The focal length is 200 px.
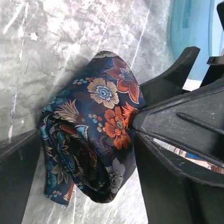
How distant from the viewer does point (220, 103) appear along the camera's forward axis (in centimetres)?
15.6

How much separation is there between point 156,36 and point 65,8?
0.221 meters

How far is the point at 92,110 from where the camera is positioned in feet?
0.435

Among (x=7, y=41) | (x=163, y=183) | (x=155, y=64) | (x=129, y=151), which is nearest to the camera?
(x=163, y=183)

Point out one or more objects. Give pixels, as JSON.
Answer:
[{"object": "rolled tie", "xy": [86, 126]}]

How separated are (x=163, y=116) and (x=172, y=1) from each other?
1.148 ft

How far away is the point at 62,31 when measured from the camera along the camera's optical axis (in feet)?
0.530

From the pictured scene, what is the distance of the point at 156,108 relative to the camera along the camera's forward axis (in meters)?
0.150

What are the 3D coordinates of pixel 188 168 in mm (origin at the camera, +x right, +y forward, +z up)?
(31, 84, -23)

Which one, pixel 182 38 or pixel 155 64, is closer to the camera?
pixel 155 64

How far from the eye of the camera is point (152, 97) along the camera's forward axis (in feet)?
0.793

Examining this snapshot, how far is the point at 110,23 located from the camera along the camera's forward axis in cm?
22.2

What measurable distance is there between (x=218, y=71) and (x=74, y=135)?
0.186 meters

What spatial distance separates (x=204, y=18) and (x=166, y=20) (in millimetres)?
63

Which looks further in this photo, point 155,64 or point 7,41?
point 155,64

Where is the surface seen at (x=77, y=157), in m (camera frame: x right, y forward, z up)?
(-0.023, 0.133, -0.031)

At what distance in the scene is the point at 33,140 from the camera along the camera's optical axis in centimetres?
12.9

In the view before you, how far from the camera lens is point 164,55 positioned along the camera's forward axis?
1.293ft
